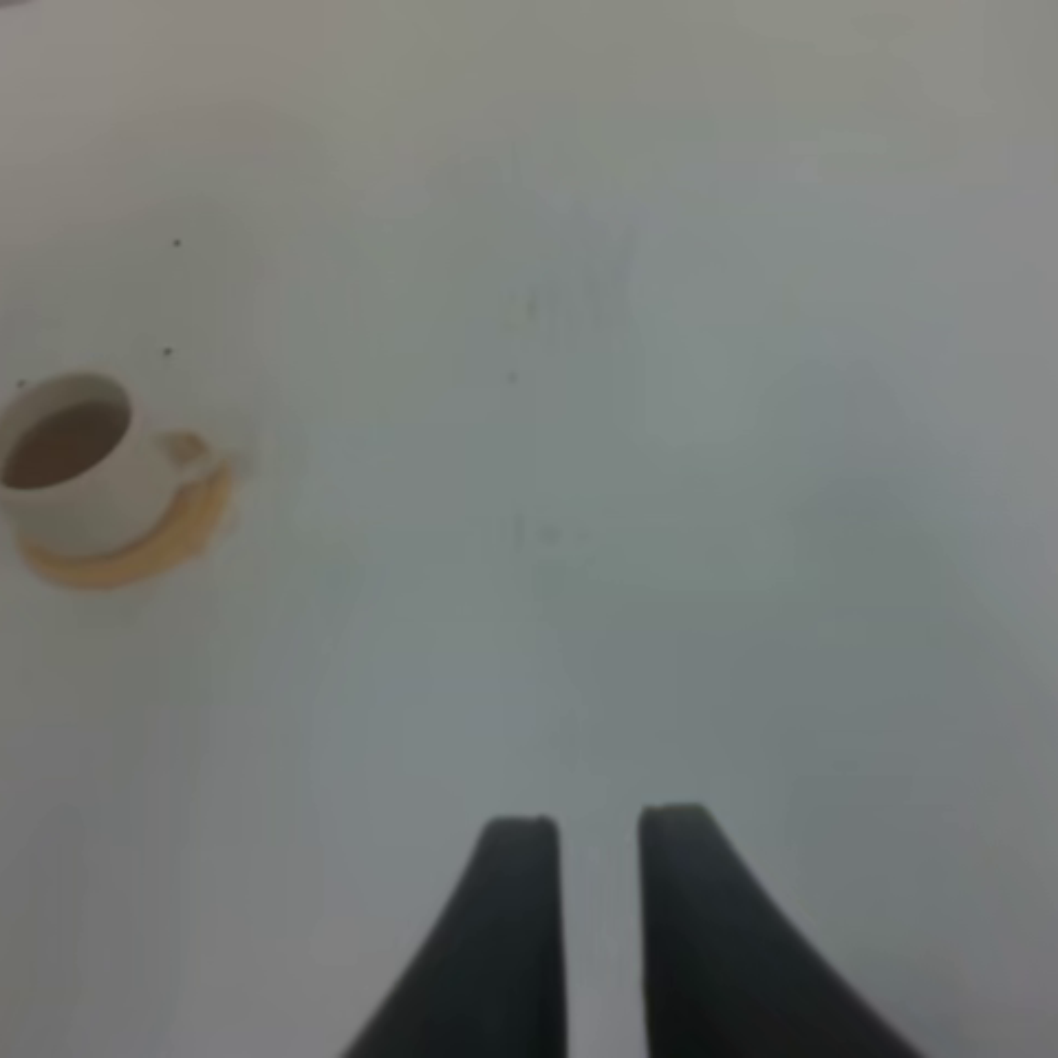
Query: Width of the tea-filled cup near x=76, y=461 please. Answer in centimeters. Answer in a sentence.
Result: The tea-filled cup near x=76, y=461 is approximately 6.6 centimeters in width.
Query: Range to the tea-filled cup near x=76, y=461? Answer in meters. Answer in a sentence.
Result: The camera sees the tea-filled cup near x=76, y=461 at a depth of 0.471 meters.
